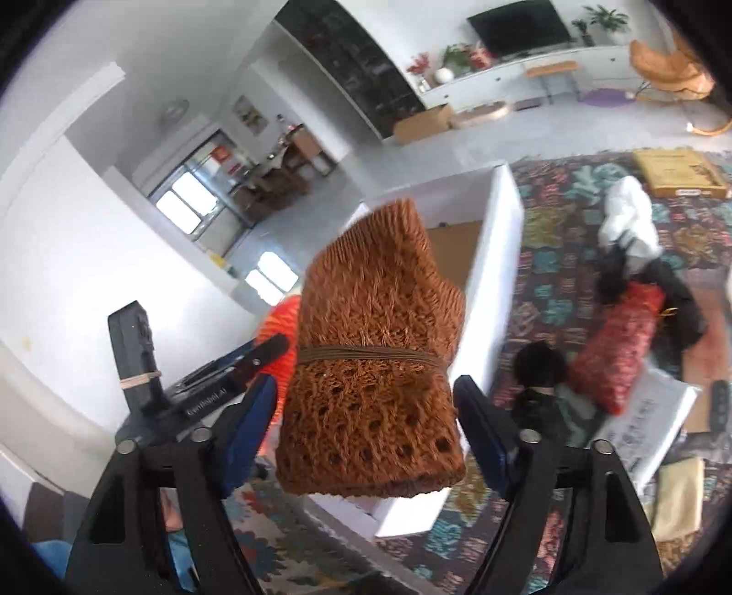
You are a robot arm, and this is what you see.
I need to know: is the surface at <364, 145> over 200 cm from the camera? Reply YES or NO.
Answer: YES
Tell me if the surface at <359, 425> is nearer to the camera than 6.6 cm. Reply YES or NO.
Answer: NO
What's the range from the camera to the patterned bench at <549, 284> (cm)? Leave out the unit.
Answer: 30.7
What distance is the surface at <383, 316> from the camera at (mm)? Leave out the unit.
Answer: 120
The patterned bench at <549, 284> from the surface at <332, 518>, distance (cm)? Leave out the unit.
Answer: 41.4
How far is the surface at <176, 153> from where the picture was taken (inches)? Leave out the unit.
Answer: 145.1
